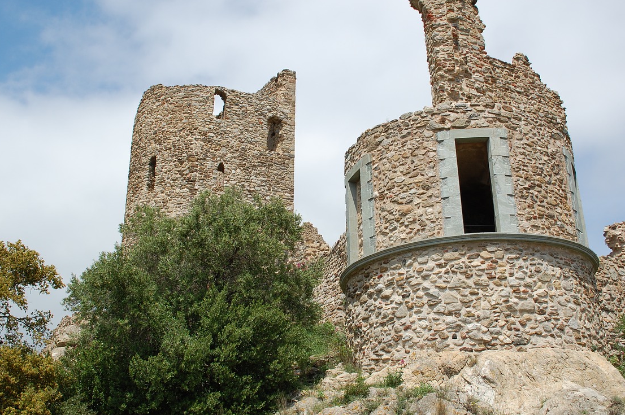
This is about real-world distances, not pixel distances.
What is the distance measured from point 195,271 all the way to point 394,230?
4437mm

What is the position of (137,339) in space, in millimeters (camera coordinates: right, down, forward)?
(-3489, 2629, 12837)

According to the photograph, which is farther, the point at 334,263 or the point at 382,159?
the point at 334,263

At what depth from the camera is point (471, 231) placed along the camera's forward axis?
1685 cm

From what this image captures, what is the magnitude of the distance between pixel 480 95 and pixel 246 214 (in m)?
5.91

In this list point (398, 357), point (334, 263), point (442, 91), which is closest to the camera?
point (398, 357)

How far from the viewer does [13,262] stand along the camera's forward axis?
1292cm

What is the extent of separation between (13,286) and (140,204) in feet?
27.4

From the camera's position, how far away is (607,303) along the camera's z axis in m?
15.6

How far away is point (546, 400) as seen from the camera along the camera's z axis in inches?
392

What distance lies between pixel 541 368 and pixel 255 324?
17.3ft

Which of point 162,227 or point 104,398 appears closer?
point 104,398

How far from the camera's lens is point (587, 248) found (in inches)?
484

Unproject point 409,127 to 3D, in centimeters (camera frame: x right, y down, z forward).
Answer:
(196, -161, 1283)

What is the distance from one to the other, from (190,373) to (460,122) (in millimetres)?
7038

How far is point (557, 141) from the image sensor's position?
13243 mm

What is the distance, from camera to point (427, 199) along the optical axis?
1208cm

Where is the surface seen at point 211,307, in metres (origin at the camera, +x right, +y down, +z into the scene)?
(-2.00, 1.97, 12.70)

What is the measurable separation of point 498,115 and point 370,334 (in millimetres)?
5019

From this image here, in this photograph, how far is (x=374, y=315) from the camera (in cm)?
1224

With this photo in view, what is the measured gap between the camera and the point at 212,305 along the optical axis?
41.6ft

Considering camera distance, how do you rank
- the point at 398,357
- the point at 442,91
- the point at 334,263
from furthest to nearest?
the point at 334,263 > the point at 442,91 > the point at 398,357
